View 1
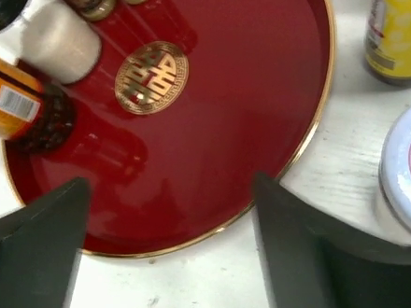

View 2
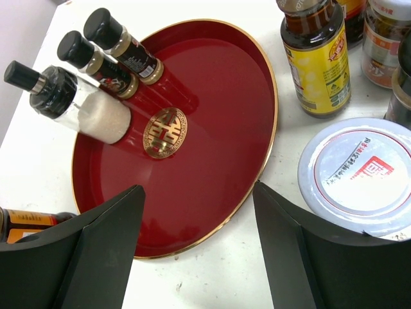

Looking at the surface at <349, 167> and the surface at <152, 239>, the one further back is the surface at <152, 239>.
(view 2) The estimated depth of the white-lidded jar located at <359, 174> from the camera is 12.6 cm.
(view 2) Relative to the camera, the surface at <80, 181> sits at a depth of 35.6 cm.
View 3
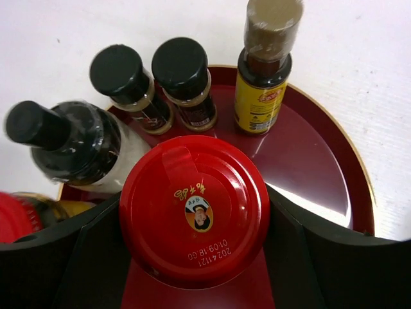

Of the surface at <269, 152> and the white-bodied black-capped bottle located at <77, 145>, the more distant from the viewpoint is the surface at <269, 152>.
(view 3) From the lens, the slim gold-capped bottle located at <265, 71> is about 15.7 cm away.
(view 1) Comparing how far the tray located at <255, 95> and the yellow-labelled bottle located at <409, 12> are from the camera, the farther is the tray.
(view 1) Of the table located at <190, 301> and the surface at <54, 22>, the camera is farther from the surface at <54, 22>.
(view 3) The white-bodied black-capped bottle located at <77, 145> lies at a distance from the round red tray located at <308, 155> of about 20.9 cm.
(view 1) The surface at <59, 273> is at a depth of 11.0 cm.
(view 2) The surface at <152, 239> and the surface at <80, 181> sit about 14.9 cm from each other.
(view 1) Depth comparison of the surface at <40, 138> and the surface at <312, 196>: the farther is the surface at <40, 138>.
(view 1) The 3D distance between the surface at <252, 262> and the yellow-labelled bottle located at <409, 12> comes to 16.6 cm.
